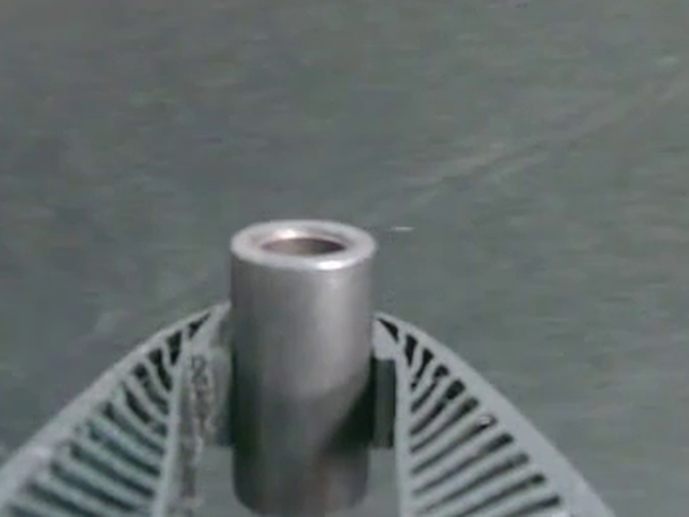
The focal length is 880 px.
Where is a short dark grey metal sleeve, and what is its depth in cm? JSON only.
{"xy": [298, 286], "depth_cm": 11.4}
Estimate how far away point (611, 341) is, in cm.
25.4
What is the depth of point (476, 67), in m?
0.33
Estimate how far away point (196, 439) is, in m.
0.11
